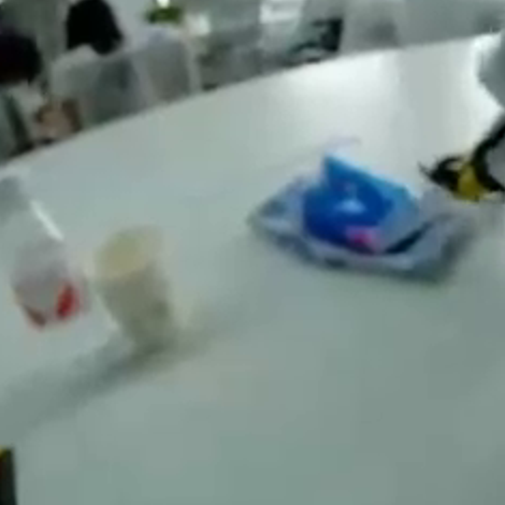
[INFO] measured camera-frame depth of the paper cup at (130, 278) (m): 0.313
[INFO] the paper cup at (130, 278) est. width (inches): 2.0
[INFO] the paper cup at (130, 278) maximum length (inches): 3.8
